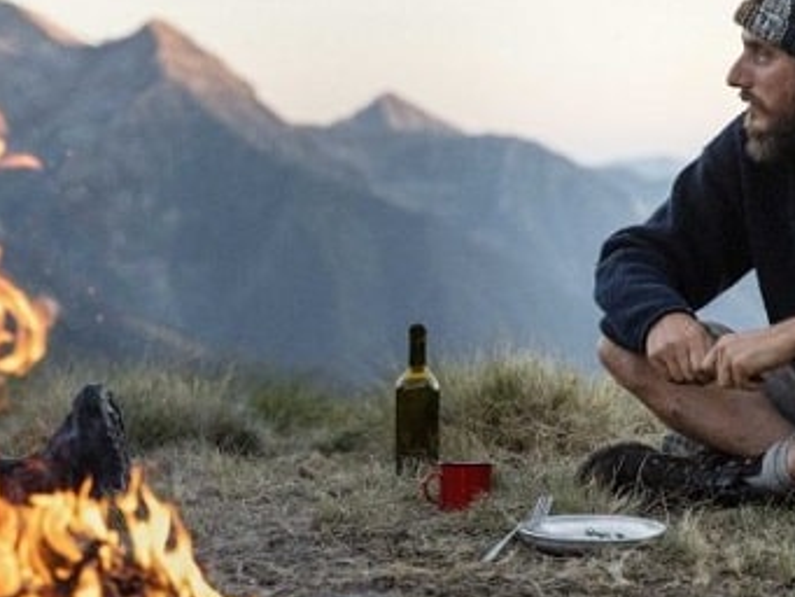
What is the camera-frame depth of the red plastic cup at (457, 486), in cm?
588.7
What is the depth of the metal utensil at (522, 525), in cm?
541.4
